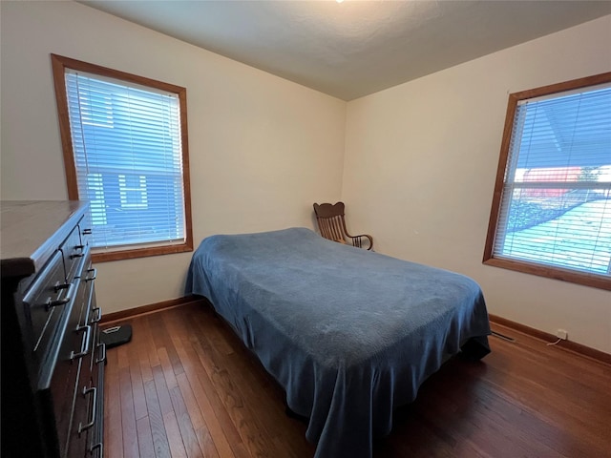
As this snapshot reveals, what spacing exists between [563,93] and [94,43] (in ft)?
11.8

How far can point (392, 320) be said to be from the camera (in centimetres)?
121

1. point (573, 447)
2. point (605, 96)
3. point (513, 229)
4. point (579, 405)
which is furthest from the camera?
point (513, 229)

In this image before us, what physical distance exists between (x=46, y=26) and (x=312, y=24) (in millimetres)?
1827

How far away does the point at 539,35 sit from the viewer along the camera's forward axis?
1.99m

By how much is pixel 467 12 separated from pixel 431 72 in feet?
2.98

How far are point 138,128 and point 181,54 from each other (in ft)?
2.51

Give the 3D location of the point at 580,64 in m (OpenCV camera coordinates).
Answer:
(2.04, -1.22, 1.87)

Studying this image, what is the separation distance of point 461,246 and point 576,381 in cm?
126

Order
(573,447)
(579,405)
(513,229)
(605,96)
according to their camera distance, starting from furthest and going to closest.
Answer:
(513,229)
(605,96)
(579,405)
(573,447)

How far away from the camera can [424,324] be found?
126cm

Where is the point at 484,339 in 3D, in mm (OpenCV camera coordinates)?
(1288, 793, 1818)

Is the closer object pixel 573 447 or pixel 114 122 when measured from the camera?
pixel 573 447

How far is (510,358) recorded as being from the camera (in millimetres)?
1912

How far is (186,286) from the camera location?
2.54 metres

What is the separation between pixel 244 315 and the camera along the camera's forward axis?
1.54m

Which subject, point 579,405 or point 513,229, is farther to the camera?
point 513,229

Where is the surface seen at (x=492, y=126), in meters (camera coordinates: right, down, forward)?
(1.72, -0.94, 2.32)

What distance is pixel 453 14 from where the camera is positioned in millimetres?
1778

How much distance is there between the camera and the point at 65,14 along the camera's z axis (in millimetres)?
1761

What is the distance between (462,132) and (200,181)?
2636 mm

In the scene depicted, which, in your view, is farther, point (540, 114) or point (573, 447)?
point (540, 114)

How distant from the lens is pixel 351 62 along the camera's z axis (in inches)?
97.0
